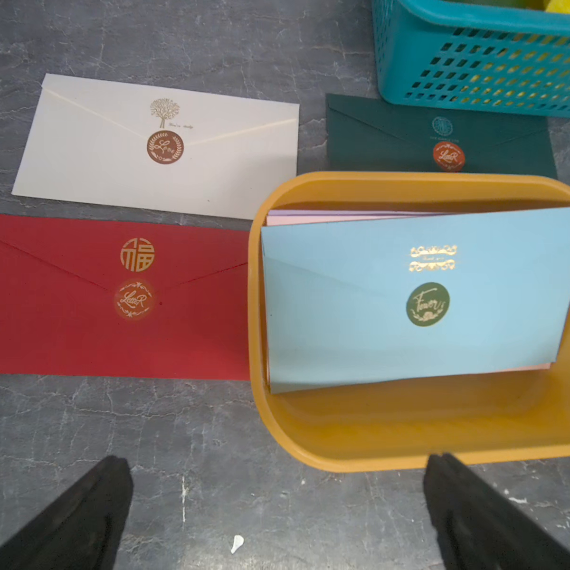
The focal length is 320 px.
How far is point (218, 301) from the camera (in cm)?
24.4
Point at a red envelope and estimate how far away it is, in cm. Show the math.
Pixel: (97, 298)
Edge pixels: (101, 375), (105, 221)
Span in pixels = √((105 − 101)² + (375 − 221)²) = 154 px
True span ≈ 10.9 cm
Depth = focal length × true span ÷ span in pixels = 320 × 10.9 ÷ 154 = 22.6 cm
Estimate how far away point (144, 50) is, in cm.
28.7
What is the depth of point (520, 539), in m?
0.06
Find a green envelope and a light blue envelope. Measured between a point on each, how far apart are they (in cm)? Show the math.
Green envelope: at (388, 137), depth ≈ 28.8 cm
Light blue envelope: at (439, 295), depth ≈ 21.3 cm
Difference across the image ≈ 13.2 cm
Depth difference = 28.8 − 21.3 = 7.5 cm
Straight-line distance = √(difference across the image² + depth difference²) = √(13.2² + 7.5²) = 15.2 cm
